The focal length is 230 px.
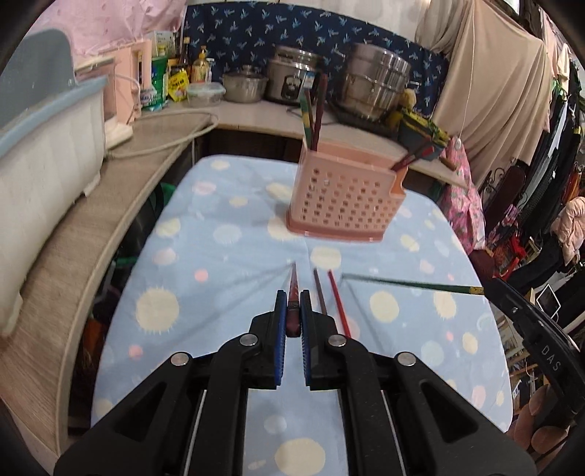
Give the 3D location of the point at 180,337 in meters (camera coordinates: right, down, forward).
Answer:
(-0.132, 0.117, 0.222)

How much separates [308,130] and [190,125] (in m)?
0.379

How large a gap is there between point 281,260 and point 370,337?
16.9 centimetres

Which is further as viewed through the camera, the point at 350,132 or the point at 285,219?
the point at 350,132

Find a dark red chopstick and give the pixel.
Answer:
(293, 293)

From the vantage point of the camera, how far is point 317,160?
0.935ft

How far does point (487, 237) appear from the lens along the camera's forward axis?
1104 millimetres

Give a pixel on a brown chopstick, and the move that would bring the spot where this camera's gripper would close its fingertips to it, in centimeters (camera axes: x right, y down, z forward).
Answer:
[320, 291], offset (3.8, 4.0, 17.7)

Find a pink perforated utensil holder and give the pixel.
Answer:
[342,199]

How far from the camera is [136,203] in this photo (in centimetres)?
26.7

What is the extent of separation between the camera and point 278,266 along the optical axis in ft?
1.064

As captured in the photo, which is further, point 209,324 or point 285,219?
point 285,219

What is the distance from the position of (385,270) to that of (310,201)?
0.172 m

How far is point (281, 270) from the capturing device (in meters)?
0.320

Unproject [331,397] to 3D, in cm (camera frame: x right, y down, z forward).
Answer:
(4.4, 18.3, 20.9)

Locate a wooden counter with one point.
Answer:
(65, 234)

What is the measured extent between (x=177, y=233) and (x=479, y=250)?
140.4 cm

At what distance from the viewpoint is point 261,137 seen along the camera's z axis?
720 millimetres

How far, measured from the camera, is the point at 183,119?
1.634ft

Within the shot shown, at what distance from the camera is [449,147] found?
0.969m

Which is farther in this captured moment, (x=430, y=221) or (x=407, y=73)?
(x=407, y=73)
